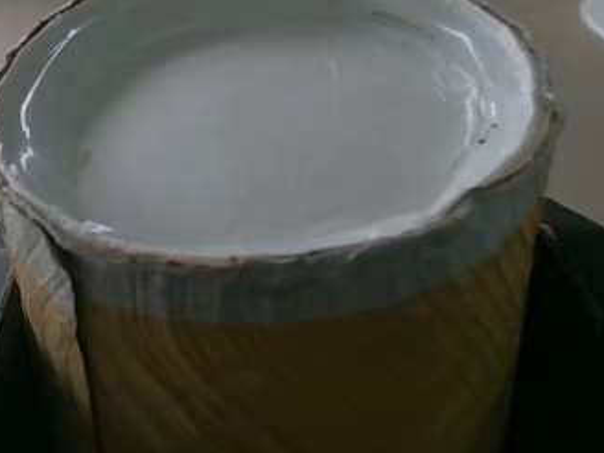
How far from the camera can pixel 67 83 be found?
7.2 centimetres

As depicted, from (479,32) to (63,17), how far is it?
0.046m

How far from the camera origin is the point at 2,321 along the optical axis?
6.8cm

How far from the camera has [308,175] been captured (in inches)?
2.62

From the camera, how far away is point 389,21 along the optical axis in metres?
0.081

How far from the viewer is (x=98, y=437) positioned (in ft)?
0.212

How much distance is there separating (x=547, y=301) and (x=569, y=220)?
12 mm

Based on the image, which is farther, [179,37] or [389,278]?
[179,37]

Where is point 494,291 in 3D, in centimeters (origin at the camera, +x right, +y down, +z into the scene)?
(1.6, 0.5, 6.5)

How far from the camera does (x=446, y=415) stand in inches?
2.61

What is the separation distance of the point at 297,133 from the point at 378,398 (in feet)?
0.085

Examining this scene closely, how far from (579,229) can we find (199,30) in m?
0.046

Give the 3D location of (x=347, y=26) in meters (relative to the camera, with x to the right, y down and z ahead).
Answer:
(0.005, -0.022, 0.082)

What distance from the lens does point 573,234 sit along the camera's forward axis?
80 mm

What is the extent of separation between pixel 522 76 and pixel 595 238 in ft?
0.064

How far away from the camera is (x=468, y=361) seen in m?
0.065

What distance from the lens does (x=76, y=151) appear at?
0.220 feet

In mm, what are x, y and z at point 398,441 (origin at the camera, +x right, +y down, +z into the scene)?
(8, 18, 64)
